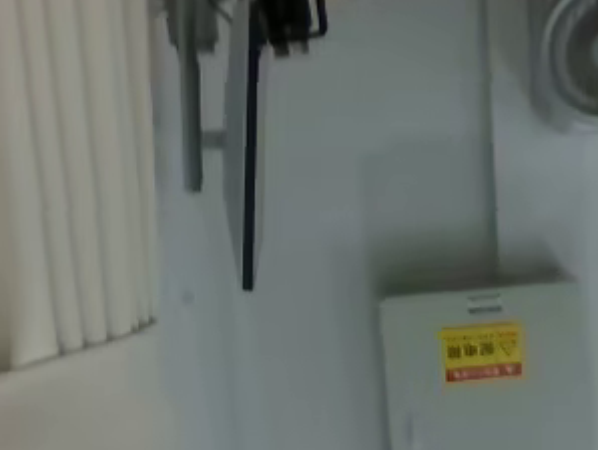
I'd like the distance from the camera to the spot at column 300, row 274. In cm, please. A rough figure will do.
337 centimeters.
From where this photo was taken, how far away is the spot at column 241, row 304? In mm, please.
3390 millimeters.
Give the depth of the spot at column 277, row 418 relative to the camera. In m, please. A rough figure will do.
3.42 meters.
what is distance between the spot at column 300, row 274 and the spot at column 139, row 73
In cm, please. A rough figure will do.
253 centimeters.
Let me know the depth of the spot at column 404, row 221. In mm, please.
3340 millimeters.
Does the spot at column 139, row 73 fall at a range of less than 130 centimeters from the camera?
Yes.
